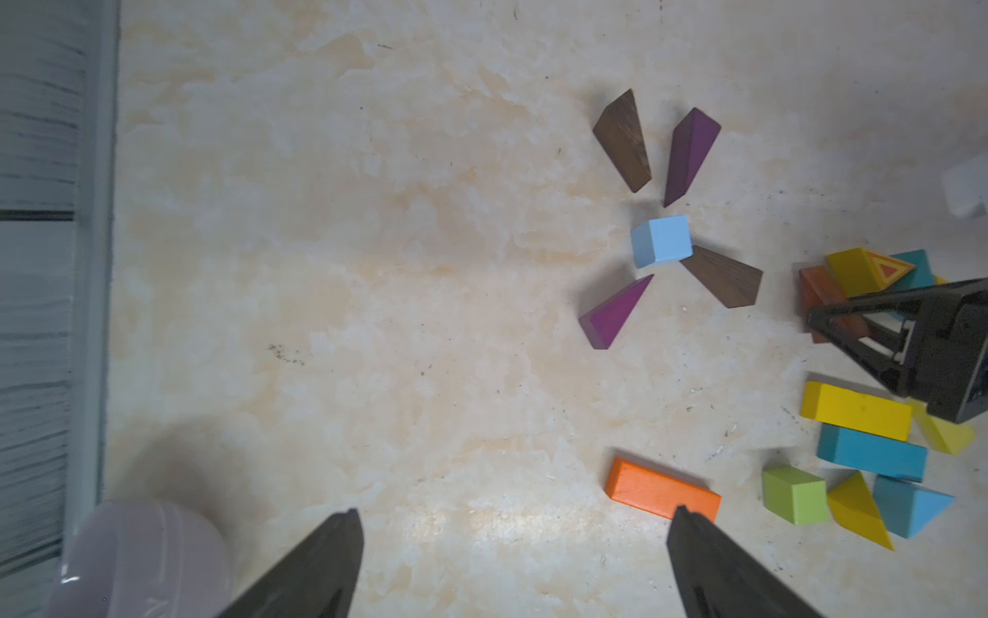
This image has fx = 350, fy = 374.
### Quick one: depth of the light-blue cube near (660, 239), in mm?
255 mm

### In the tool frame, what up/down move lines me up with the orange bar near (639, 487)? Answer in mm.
down by 133 mm

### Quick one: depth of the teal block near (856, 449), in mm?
283 mm

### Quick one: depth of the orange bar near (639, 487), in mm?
265 mm

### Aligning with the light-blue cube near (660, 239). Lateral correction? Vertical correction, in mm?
right by 114 mm, then up by 27 mm

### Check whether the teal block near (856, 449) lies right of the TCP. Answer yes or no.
yes

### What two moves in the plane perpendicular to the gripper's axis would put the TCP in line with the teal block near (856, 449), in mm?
right by 287 mm, then down by 122 mm

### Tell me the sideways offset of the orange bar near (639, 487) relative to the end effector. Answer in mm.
right by 102 mm

